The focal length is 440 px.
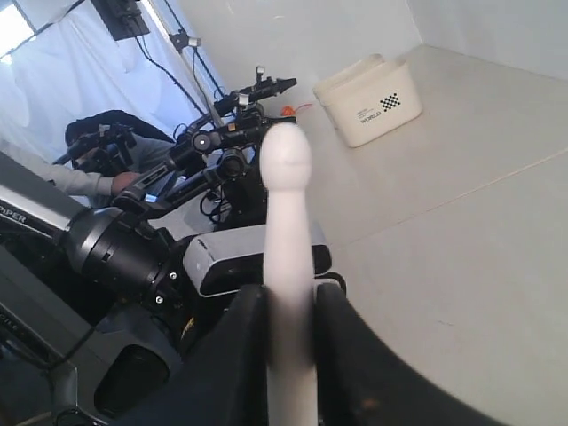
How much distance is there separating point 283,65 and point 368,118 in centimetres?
89.5

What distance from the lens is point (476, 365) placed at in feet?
1.465

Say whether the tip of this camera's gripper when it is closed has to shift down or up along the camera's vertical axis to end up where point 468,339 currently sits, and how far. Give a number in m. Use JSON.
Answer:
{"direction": "down", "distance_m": 0.122}

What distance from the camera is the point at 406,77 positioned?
1110mm

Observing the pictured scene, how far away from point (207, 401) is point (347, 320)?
0.037 metres

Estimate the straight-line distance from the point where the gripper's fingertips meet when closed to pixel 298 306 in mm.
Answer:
11

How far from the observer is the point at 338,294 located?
108mm

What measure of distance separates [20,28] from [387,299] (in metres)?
3.115

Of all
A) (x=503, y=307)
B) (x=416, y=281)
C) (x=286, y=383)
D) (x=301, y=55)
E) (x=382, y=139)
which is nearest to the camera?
(x=286, y=383)

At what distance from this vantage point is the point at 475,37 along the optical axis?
49.86 inches

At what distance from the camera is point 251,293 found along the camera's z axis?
109 mm

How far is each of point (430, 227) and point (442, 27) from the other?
107.2 cm

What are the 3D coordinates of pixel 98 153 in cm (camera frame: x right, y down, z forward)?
(-74.2, -16.7, 176.8)

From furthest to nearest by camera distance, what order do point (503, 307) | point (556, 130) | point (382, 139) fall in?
point (382, 139), point (556, 130), point (503, 307)

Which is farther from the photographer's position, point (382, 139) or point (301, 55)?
point (301, 55)

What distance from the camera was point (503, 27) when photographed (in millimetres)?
1069

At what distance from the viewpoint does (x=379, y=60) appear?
1.391m

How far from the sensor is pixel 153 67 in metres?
2.821

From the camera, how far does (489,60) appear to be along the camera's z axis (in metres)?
1.235

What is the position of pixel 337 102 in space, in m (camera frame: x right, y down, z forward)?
(0.145, -0.247, 1.160)

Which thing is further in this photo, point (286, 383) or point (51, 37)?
point (51, 37)

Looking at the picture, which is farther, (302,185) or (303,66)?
(303,66)

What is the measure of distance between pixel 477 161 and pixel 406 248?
0.810 ft

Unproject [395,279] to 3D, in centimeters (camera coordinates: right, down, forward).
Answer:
(16.0, 11.9, 62.4)

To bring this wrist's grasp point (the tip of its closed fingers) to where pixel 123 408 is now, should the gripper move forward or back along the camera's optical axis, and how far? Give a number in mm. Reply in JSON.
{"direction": "forward", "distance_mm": 290}

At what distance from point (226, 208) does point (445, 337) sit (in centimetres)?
78.8

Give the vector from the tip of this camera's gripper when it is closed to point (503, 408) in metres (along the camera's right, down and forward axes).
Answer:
(0.196, 0.157, 0.275)
